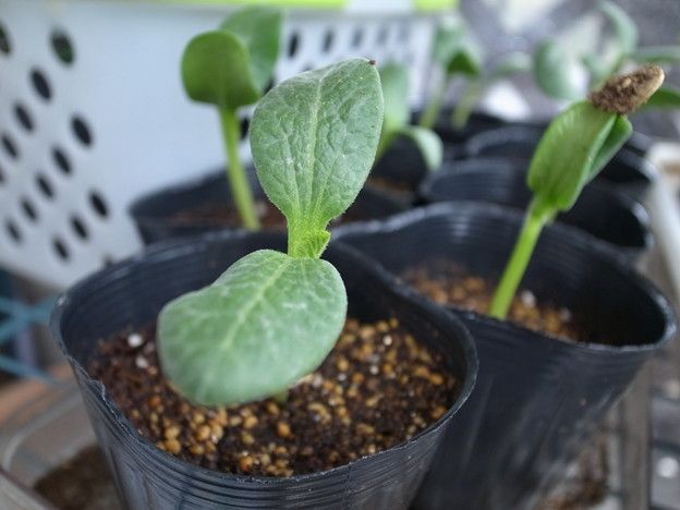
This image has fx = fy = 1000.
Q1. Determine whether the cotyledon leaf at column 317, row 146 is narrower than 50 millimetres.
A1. Yes.

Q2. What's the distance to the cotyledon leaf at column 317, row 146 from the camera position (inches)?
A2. 8 inches.

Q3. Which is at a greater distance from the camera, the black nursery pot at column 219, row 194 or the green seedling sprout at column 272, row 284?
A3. The black nursery pot.

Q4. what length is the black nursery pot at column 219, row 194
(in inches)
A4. 4 inches.

